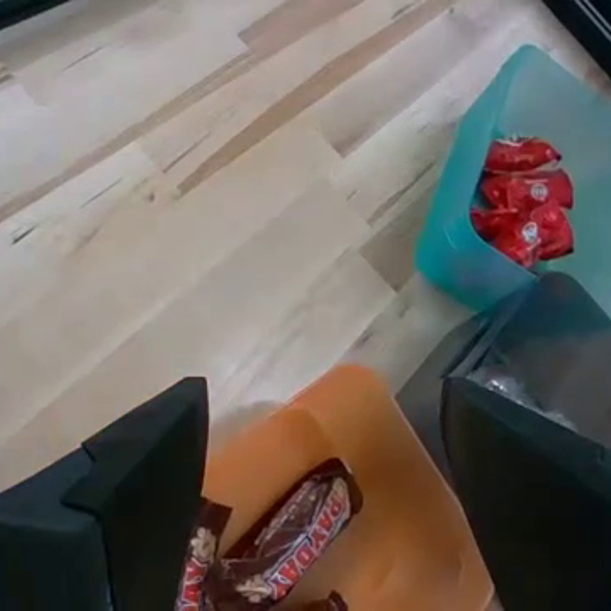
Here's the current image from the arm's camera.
> Side of the green bucket @ (x=605, y=179) with respect to the end effector: left or right?
A: right
B: left
A
> Current distance from fingertips to the translucent orange bucket @ (x=319, y=416)?
A: 20.9 centimetres
B: 14.2 centimetres
C: 9.6 centimetres
A
> From the camera, how far is the green bucket @ (x=605, y=179)?
A: 27.4 centimetres
B: 66.2 centimetres
C: 17.6 centimetres
D: 42.5 centimetres
D
